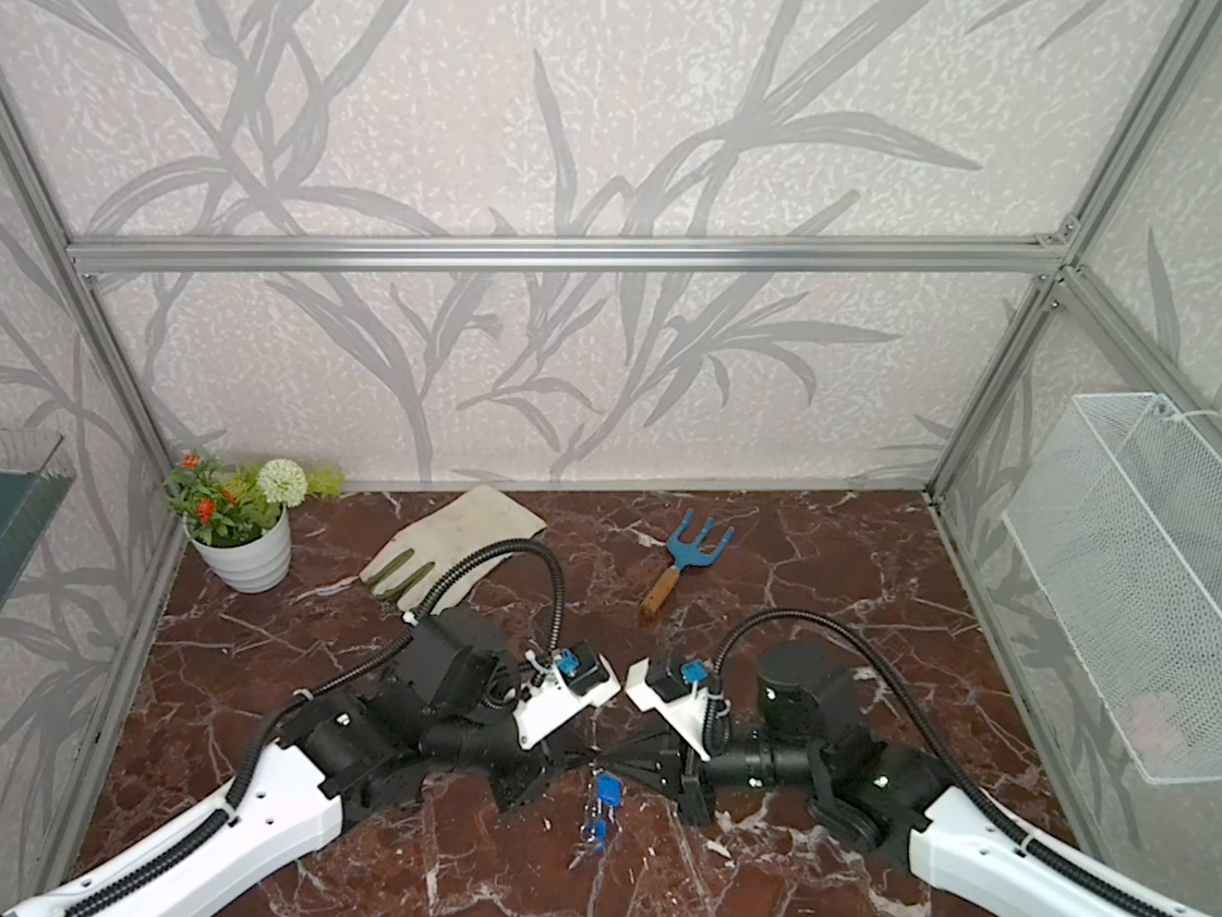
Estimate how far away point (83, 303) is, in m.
0.992
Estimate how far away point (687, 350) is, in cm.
110.9
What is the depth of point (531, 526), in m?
1.184
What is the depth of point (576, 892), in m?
0.858
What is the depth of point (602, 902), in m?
0.848
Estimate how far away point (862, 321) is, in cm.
108.1
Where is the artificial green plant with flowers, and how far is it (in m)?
(233, 502), 0.997 m
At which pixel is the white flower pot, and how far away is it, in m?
(257, 565), 1.059 m
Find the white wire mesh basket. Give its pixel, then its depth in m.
(1219, 646), 0.640 m
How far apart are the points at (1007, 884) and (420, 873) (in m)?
0.569
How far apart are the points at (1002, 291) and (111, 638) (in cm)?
127.7
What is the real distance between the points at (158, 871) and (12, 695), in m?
0.584
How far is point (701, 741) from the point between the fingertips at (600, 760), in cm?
11.6
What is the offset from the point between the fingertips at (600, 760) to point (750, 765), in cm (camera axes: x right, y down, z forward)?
11.5, -1.5, -7.6
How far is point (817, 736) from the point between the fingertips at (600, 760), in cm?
20.2
